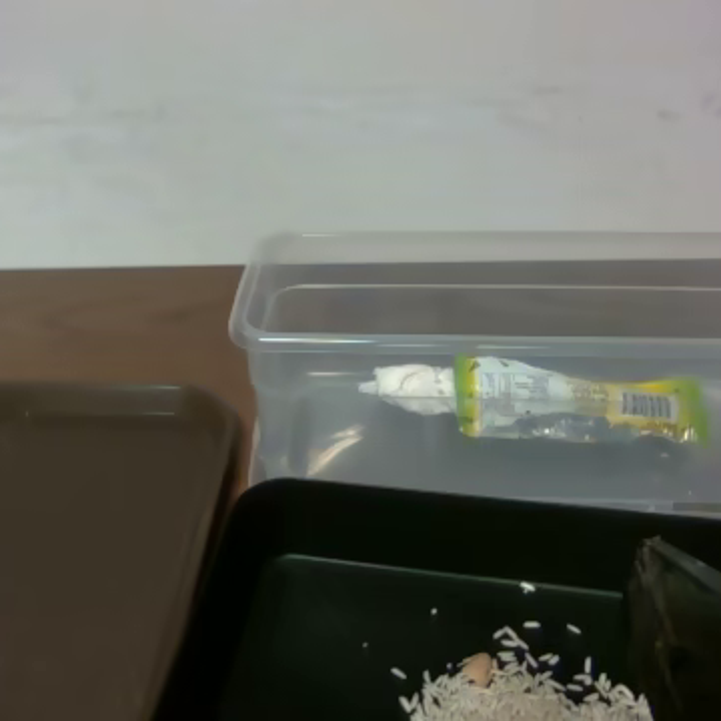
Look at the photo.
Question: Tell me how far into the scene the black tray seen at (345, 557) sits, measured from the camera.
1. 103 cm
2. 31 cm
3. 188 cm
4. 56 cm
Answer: 2

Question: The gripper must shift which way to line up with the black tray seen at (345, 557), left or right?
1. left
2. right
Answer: 2

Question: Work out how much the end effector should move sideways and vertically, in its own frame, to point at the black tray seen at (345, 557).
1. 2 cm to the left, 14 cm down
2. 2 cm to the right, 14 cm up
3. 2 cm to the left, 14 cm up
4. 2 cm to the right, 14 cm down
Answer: 4

